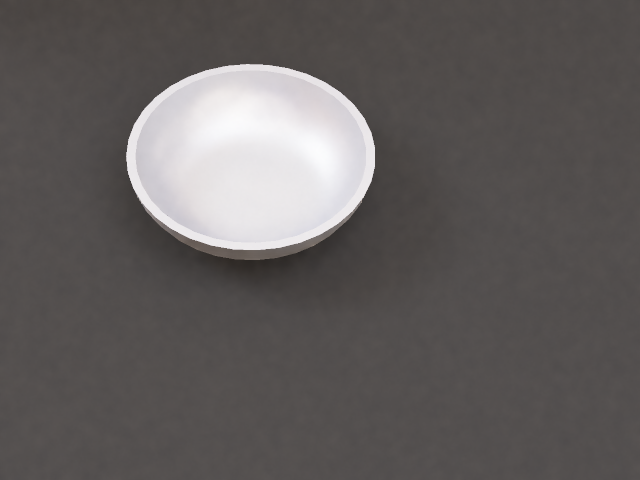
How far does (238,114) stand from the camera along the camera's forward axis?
1.798 ft

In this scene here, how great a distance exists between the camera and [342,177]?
0.531 meters

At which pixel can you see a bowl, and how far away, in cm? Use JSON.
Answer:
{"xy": [250, 161], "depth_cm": 54.2}

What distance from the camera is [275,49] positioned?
0.583 metres

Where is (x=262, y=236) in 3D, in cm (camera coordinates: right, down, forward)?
(-1.9, -0.1, 52.1)

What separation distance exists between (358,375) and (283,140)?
0.322 ft

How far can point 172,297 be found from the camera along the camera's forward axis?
0.509 meters

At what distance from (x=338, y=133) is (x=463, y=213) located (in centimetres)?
5.1

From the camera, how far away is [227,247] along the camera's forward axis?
49.3 centimetres

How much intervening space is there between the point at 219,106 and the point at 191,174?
2.7 centimetres

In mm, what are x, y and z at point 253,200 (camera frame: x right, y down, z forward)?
(-23, -13, 531)

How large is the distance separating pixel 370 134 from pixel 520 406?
0.106 metres

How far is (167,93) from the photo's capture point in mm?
534

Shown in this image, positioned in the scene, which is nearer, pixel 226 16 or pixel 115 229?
pixel 115 229

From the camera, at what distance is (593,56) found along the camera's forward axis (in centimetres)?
58.5

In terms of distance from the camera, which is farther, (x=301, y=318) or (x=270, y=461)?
(x=301, y=318)

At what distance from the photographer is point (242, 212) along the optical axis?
52.7 cm

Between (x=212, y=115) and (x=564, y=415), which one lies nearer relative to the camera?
(x=564, y=415)
